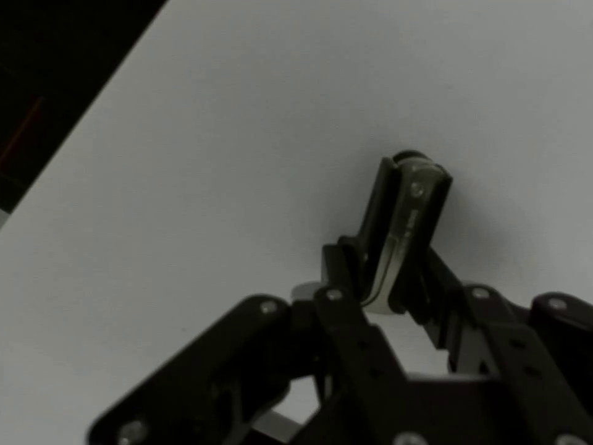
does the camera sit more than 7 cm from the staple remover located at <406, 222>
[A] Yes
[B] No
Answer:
A
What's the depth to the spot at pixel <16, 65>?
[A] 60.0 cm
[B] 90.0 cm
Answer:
B
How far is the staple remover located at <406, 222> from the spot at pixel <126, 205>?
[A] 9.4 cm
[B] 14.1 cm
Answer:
A
